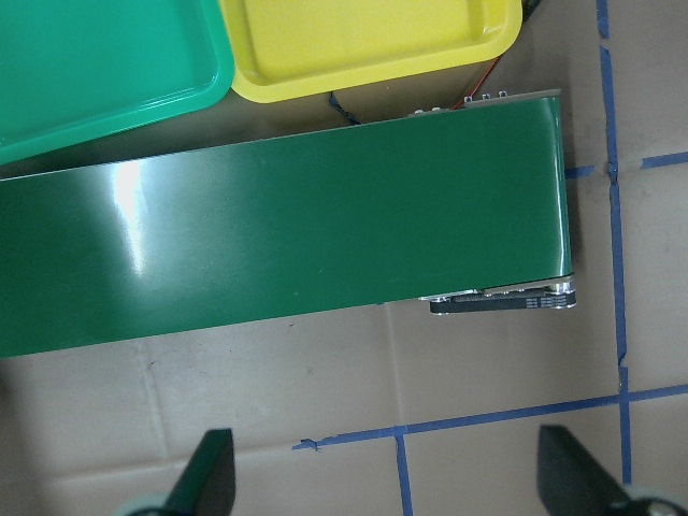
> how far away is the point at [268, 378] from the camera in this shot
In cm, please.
50.7 cm
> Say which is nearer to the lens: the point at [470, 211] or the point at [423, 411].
the point at [470, 211]
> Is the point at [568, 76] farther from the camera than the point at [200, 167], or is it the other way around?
the point at [568, 76]
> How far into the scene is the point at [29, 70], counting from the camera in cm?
45.2 cm
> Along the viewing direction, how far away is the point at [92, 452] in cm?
51.7 cm
